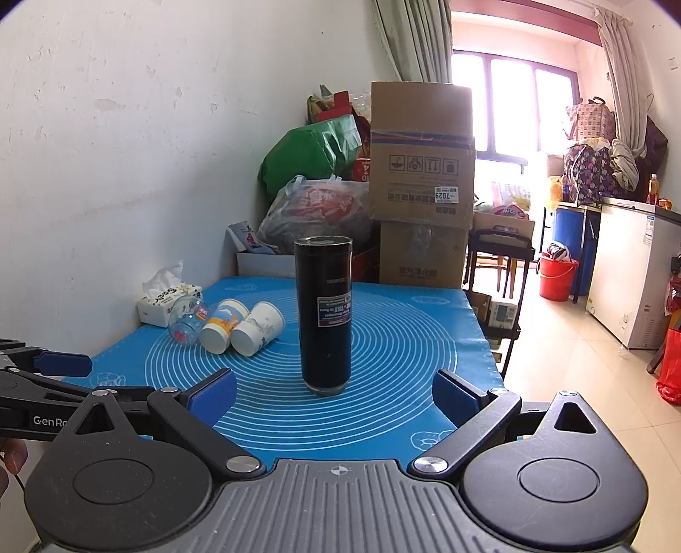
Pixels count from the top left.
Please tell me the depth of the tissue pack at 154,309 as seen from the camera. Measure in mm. Approximately 576 mm.
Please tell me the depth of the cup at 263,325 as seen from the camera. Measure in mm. Approximately 502 mm.
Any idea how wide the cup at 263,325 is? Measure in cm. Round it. Approximately 6 cm.
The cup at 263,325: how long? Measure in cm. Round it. Approximately 10 cm.
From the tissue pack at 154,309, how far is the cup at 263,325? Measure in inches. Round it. Approximately 11 in.
